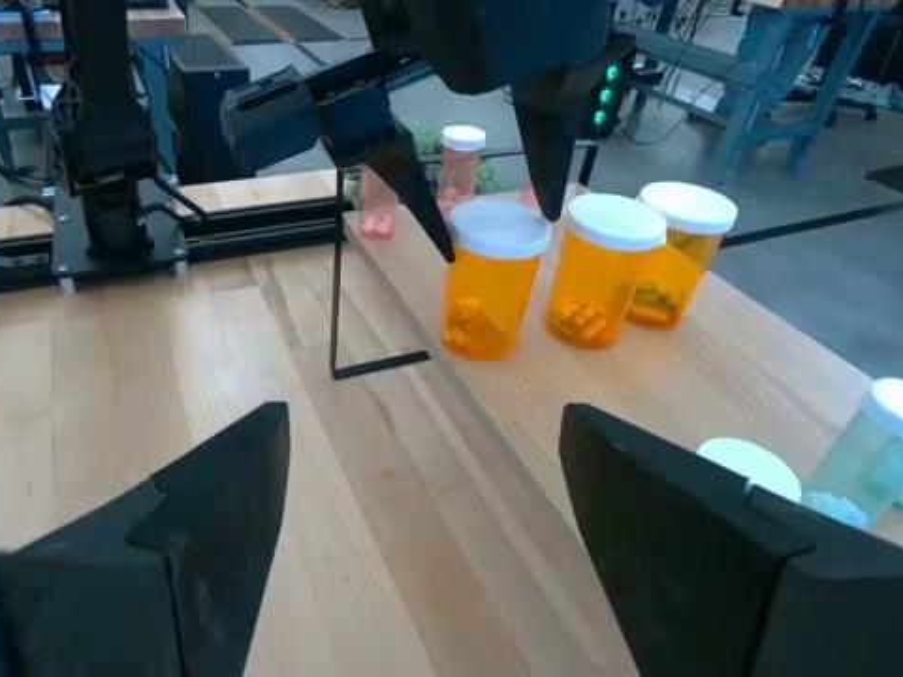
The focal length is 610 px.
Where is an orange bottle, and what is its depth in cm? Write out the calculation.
Position in the image: (493, 283)
Edge pixels: (490, 359), (502, 198)
Size in pixels = √((502 - 490)² + (359 - 198)²) = 161 px
Real size ≈ 7.8 cm
Depth = focal length × real size / size in pixels = 610 × 7.8 / 161 = 29.6 cm
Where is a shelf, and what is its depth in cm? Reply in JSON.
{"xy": [817, 407], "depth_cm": 27.6}
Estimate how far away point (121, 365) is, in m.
0.503
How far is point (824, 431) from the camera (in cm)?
26.4
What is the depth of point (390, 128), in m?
0.232
